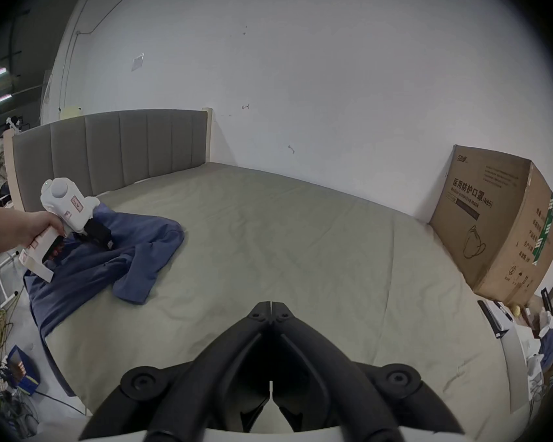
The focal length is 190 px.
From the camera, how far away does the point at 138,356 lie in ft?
0.520

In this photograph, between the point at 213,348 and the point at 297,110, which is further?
the point at 297,110

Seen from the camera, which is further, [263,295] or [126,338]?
[263,295]

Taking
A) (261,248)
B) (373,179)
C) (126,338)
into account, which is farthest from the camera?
(373,179)

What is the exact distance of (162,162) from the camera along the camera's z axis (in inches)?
32.96

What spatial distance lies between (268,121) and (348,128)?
46.0 cm

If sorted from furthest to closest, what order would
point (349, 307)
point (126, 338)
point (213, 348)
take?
point (349, 307), point (126, 338), point (213, 348)

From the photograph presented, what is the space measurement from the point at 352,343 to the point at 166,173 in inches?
42.85

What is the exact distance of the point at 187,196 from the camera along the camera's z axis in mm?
634

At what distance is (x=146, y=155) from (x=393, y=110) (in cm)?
127.6

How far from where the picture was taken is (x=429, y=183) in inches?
31.66

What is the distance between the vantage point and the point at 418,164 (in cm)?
79.6

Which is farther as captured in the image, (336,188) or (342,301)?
(336,188)

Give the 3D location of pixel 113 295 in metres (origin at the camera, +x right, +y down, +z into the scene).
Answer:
(-0.286, 0.130, 0.224)

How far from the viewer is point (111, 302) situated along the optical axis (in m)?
0.211

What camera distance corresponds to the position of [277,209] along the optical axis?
640 millimetres

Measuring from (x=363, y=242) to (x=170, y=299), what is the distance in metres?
0.526

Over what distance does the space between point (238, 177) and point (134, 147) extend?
546mm

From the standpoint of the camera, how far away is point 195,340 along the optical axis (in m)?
0.210

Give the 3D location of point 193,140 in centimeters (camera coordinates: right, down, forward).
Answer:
(-50.9, -50.5, 101.4)

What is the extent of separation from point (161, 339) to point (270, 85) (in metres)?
1.207

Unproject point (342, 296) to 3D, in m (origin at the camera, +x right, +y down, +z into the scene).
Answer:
(0.131, 0.146, 0.330)

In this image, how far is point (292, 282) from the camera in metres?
0.346
